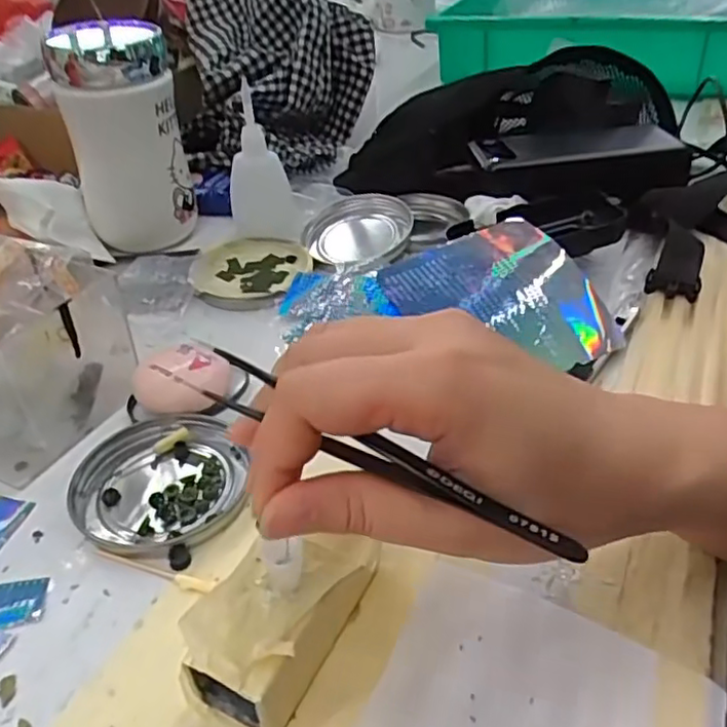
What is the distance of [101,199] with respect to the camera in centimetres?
46.9

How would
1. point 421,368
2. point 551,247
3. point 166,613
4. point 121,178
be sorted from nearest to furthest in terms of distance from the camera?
point 421,368 → point 166,613 → point 551,247 → point 121,178

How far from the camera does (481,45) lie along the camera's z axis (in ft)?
2.45

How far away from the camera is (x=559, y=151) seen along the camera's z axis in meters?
0.49

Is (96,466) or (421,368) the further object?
(96,466)

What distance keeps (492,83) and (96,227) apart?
34.7 centimetres

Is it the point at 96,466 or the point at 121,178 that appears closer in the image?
the point at 96,466

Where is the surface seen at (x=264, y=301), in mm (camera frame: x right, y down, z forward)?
(-63, -39, 423)

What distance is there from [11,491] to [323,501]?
0.19 m

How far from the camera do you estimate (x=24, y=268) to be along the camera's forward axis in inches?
13.68

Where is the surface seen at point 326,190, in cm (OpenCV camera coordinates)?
(-2.9, -13.6, 52.5)

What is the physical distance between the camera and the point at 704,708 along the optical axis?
8.64 inches

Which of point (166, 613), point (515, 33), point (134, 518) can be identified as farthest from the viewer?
point (515, 33)

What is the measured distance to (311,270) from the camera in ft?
1.46

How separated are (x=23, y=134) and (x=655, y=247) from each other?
495 mm

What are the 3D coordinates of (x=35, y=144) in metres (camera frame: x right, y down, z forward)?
(-0.267, -0.178, 0.544)

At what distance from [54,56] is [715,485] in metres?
0.42

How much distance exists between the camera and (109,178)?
45.6 centimetres

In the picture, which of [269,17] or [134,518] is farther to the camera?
[269,17]

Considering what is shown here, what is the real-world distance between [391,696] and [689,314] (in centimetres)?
27.6

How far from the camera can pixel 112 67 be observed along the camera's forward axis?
0.42 meters

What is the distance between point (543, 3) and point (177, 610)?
1.14 m

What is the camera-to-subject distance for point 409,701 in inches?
8.81
